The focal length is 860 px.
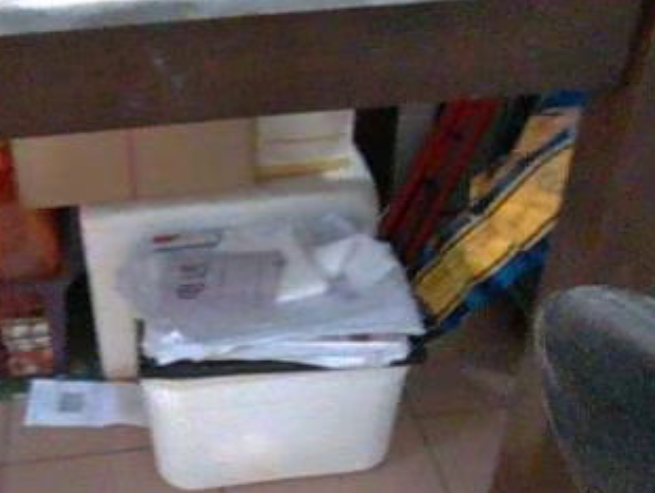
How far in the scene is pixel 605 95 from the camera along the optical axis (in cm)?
64.3

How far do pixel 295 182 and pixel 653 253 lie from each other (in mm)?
519

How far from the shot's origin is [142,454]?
3.679 feet

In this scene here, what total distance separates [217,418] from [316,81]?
550 millimetres

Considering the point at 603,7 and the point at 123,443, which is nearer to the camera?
the point at 603,7

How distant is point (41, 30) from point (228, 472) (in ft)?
2.389

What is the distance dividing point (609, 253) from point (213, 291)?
0.456m

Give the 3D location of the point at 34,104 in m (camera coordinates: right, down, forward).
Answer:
(-0.180, -0.088, 0.507)

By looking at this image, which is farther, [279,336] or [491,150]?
[491,150]

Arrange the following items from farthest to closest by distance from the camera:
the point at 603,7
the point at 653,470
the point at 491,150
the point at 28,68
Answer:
the point at 491,150, the point at 603,7, the point at 28,68, the point at 653,470

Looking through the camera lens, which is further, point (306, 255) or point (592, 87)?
point (306, 255)

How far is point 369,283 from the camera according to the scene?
99.9cm

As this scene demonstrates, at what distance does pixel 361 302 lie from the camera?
0.976 m

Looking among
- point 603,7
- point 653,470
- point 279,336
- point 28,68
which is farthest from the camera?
point 279,336

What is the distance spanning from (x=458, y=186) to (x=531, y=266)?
1.008ft

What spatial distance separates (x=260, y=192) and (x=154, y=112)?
0.560m

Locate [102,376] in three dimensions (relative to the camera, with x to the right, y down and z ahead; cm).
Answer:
(-32.2, 18.4, 118.6)

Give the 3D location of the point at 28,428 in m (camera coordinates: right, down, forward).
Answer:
(-0.417, 0.255, 1.147)

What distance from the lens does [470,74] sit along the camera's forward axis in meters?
0.573

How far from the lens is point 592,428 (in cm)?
9.4

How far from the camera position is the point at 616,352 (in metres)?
0.090

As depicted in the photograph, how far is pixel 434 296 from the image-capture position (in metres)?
1.131

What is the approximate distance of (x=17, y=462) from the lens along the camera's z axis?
3.591 feet
